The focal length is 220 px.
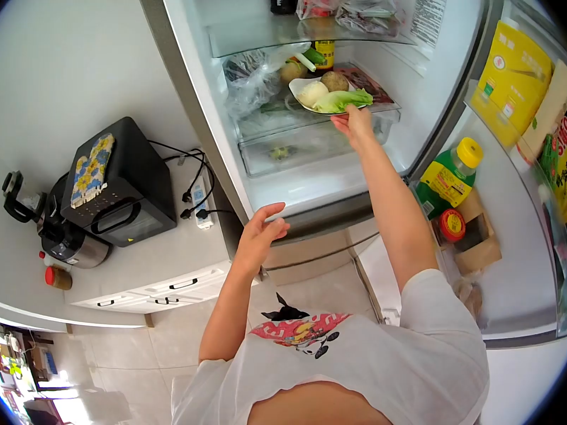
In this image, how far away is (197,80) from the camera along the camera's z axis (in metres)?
0.189

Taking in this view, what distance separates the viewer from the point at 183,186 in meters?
0.772

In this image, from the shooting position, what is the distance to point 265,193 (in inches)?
20.06

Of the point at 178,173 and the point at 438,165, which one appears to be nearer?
the point at 438,165

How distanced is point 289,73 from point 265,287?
1.188 meters

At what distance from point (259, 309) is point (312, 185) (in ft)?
3.325

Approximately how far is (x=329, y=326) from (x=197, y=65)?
422 mm

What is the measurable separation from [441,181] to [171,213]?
2.502 ft

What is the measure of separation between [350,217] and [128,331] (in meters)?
1.639

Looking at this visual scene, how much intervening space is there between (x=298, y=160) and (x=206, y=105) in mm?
385

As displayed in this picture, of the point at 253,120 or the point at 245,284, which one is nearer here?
the point at 245,284

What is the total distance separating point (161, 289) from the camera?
0.714m

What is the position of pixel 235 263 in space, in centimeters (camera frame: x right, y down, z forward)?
(-7.7, 8.3, 34.0)

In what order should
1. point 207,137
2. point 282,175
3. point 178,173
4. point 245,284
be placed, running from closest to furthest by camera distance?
point 207,137, point 245,284, point 282,175, point 178,173

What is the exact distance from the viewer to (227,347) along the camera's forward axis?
32.1 centimetres

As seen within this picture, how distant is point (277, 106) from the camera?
540mm

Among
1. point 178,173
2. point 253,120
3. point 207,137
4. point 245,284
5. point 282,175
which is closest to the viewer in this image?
point 207,137

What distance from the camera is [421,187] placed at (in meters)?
0.439

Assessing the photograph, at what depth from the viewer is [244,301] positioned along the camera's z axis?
1.149 feet

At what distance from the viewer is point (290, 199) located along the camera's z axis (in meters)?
0.504

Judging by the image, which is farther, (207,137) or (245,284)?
(245,284)

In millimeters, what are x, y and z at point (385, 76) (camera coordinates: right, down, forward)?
(291, -373, 471)

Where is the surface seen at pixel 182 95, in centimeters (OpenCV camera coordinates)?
(-11.1, -13.0, 19.9)
